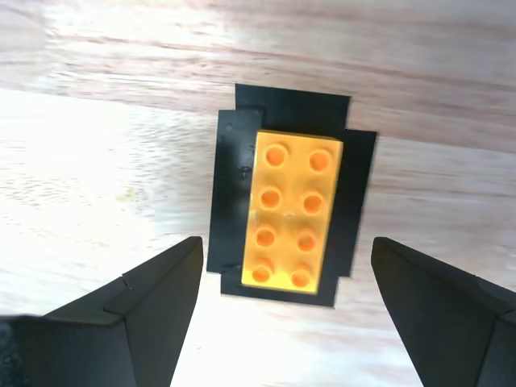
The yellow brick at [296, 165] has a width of 3.3 centimeters.
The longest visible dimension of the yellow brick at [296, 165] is 6.6 centimeters.
